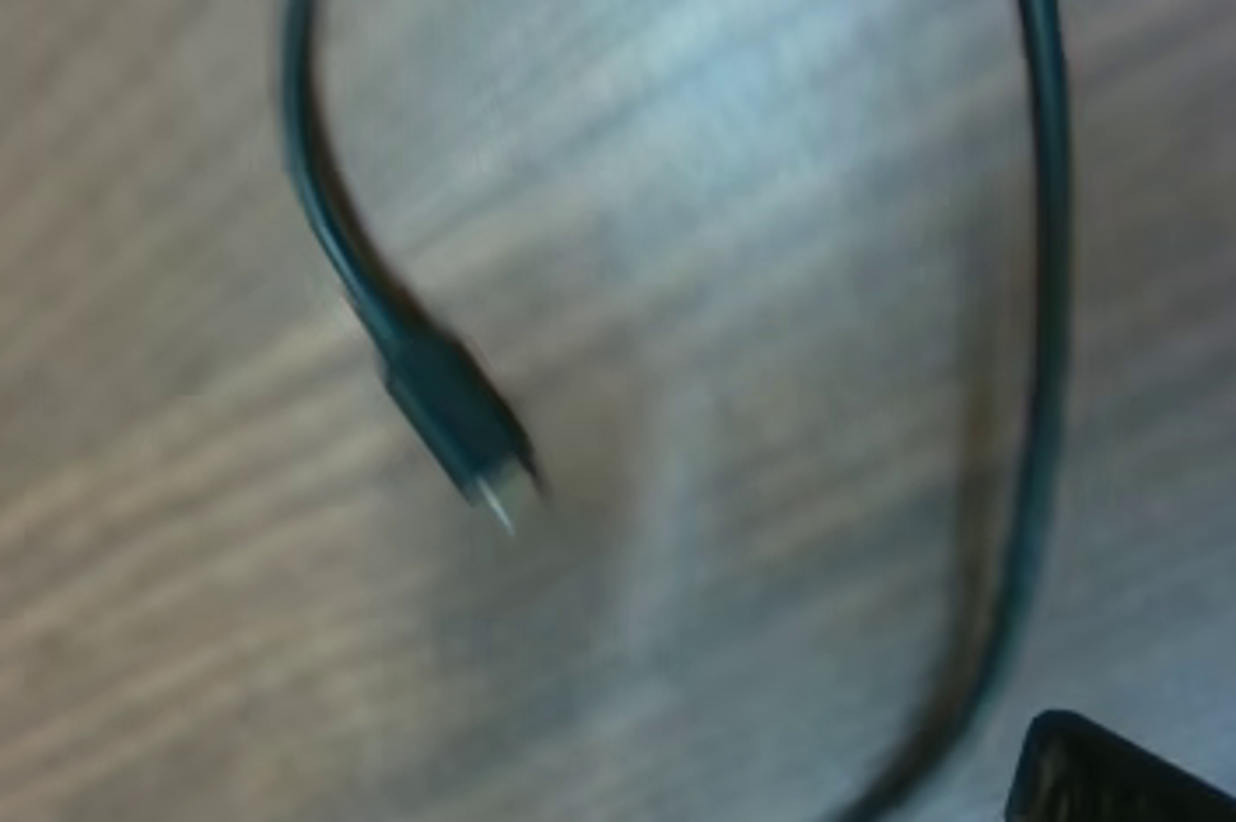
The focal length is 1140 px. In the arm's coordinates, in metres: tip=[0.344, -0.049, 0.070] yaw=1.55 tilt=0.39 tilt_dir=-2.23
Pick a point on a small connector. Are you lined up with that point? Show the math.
Small connector: pixel (460, 417)
Where the gripper would land: (635, 484)
Error right in the image ≈ -0.026 m
Error up in the image ≈ 0.008 m
Image right, in the arm's axes = (cos(yaw), sin(yaw)) = (cos(1.55), sin(1.55)) = (0.021, 1.000)
Image up, in the arm's axes = (-sin(yaw), cos(yaw)) = (-1.000, 0.021)
Move = error right × image right + error up × image up = -0.026 × (0.021, 1.000) + 0.008 × (-1.000, 0.021) = (-0.009, -0.026) m
Goal = tip + move = (0.344, -0.049) + (-0.009, -0.026) = (0.335, -0.075) m
Distance to move = √((-0.009)² + (-0.026)²) = 0.028 m
Lined up (within 0.02 m)? 0.028 ≥ 0.02, so no
